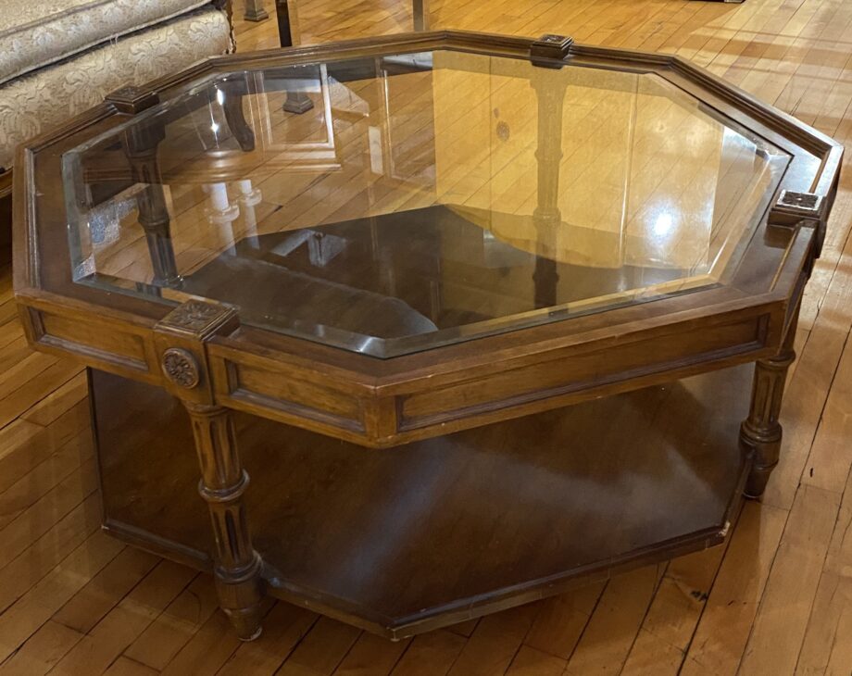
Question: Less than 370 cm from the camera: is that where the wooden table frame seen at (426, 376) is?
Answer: Yes.

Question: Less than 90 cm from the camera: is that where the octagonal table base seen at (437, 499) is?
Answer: No.

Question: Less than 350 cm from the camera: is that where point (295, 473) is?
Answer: Yes.

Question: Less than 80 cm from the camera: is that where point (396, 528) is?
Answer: No.

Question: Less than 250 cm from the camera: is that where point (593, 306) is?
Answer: Yes.

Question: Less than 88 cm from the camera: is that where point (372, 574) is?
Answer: No.

